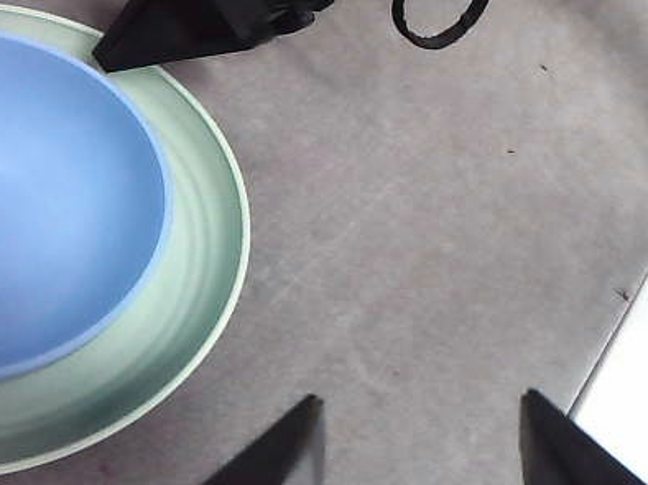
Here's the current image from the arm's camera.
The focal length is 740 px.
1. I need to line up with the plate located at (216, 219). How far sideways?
left by 94 mm
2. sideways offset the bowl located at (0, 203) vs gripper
left by 177 mm
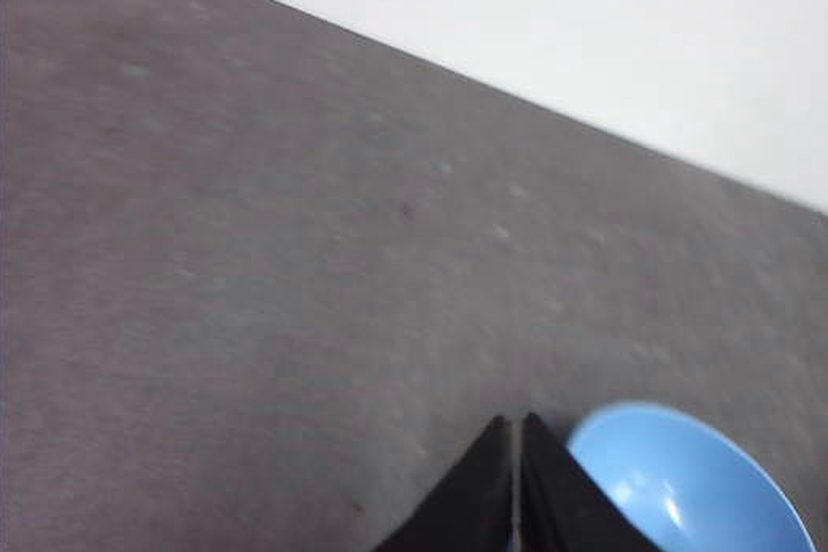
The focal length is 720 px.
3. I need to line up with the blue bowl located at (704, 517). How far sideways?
right by 98 mm
